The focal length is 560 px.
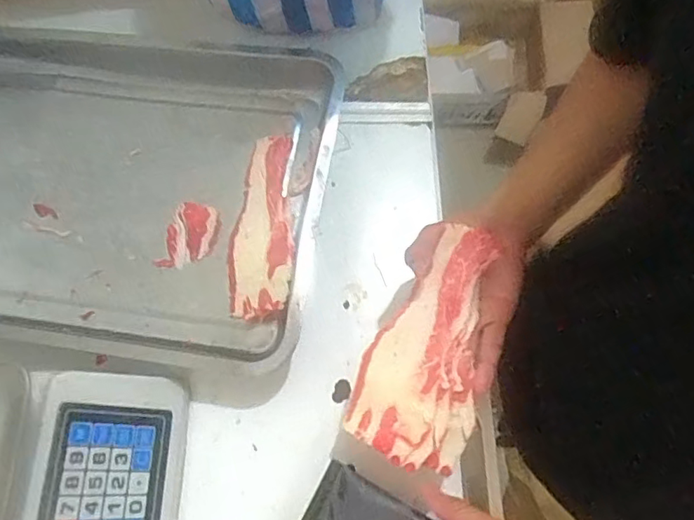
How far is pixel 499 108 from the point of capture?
1.591m

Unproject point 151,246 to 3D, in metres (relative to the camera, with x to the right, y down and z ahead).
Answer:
(-0.201, -0.014, 0.580)

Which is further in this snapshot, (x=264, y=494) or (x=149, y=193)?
(x=149, y=193)

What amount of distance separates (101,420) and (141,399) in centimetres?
3.5

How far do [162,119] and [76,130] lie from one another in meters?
0.096

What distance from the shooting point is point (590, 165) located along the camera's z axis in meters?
0.497

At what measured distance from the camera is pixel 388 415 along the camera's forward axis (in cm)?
45.3

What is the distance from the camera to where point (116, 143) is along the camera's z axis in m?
0.617

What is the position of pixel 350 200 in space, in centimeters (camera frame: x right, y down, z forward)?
(0.4, -6.2, 58.2)

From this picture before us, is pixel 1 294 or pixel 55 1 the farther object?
pixel 55 1

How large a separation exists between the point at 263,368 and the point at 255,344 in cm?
4.9

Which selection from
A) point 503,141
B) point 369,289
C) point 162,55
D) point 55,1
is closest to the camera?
point 369,289

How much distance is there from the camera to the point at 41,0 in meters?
0.733

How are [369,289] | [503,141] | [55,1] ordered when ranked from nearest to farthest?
[369,289]
[55,1]
[503,141]

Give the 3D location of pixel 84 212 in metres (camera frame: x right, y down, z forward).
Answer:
(-0.274, -0.049, 0.590)

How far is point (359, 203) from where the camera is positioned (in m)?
0.581

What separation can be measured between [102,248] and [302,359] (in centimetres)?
23.6

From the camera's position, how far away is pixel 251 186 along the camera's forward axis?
582 mm

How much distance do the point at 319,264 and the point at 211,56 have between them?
10.12 inches

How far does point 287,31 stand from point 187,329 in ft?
1.142

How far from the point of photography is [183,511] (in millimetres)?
475

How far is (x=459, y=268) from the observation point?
47.5 cm

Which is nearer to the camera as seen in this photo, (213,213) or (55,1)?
(213,213)
